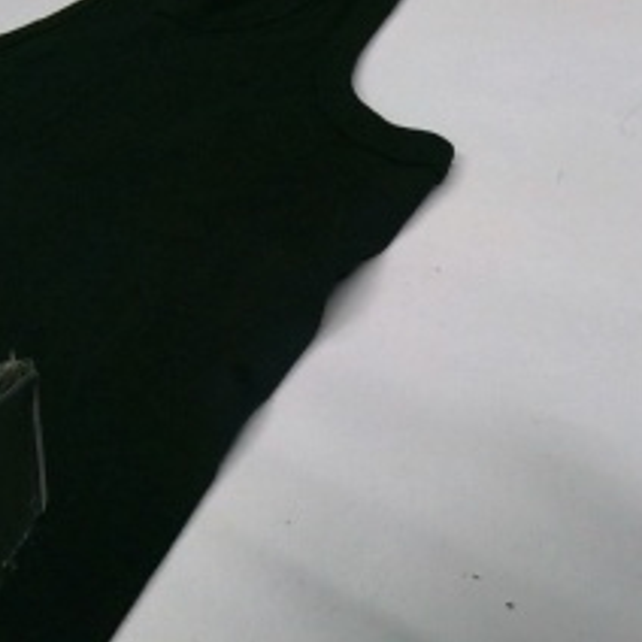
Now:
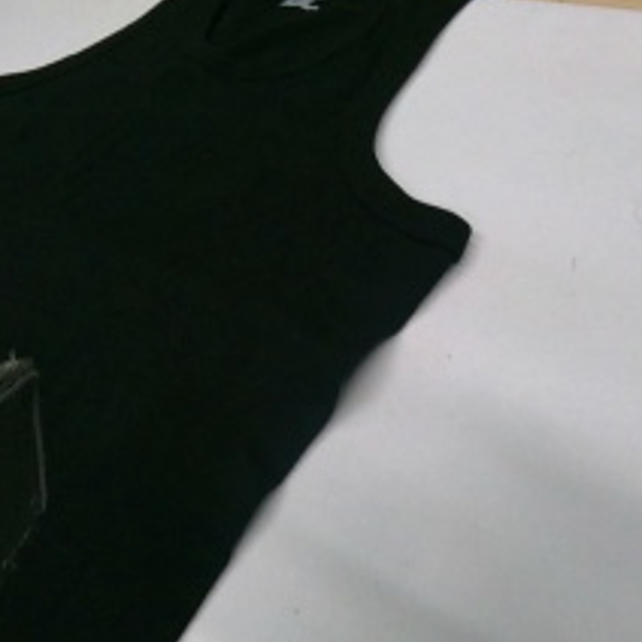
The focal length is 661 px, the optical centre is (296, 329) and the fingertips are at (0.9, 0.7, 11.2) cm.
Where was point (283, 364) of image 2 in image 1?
[265, 285]
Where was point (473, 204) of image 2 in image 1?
[456, 123]
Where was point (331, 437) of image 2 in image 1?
[319, 351]
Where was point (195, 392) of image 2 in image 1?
[175, 316]
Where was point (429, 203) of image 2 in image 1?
[410, 127]
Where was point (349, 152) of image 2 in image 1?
[327, 89]
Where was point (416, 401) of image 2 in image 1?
[405, 312]
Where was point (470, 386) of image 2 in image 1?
[461, 294]
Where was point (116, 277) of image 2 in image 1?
[90, 215]
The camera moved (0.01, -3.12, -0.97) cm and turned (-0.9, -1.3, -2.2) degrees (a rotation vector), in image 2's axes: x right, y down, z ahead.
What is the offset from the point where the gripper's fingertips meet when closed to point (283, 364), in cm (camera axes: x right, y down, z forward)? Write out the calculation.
Same point in image 1: (265, 285)
Lens distortion: small
Corrected for the turn = (265, 285) rotated by (0.9, 1.3, 2.2) degrees = (282, 274)
Disparity in y = 274 - 364 = -90 px
Pixels from centre = 274 - 329 = -55 px
Depth = (focal length · move down - pixels from centre · move ahead) / disparity = (661 · (-3.12) - (-55) · (-0.97)) / (-90) = (-2062.32 - 53.35) / (-90) = -2115.67 / (-90) = 23.5 cm
Right of the camera = (x - centre x) · depth / focal length = (283 - 296) · 23.5 / 661 = -0.5 cm
Down from the camera = (y - centre y) · depth / focal length = (364 - 329) · 23.5 / 661 = 1.2 cm
Offset = (right, down, depth) - fingertips = (-0.5, 1.2, 23.5) - (0.9, 0.7, 11.2) = (-1.4, 0.5, 12.3) cm
Is that point where the fingertips would close? no
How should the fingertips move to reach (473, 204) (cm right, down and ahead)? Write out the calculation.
Same point in image 1: (456, 123)
Lens distortion: small
Corrected for the turn = (456, 123) rotated by (0.9, 1.3, 2.2) degrees = (481, 117)
Disparity in y = 117 - 204 = -87 px
Pixels from centre = 117 - 329 = -212 px
Depth = (focal length · move down - pixels from centre · move ahead) / disparity = (661 · (-3.12) - (-212) · (-0.97)) / (-87) = (-2062.32 - 205.64) / (-87) = -2267.96 / (-87) = 26.1 cm
Right of the camera = (x - centre x) · depth / focal length = (473 - 296) · 26.1 / 661 = 7.0 cm
Down from the camera = (y - centre y) · depth / focal length = (204 - 329) · 26.1 / 661 = -4.9 cm
Offset = (right, down, depth) - fingertips = (7.0, -4.9, 26.1) - (0.9, 0.7, 11.2) = (6.1, -5.6, 14.9) cm
Is that point where the fingertips would close? no
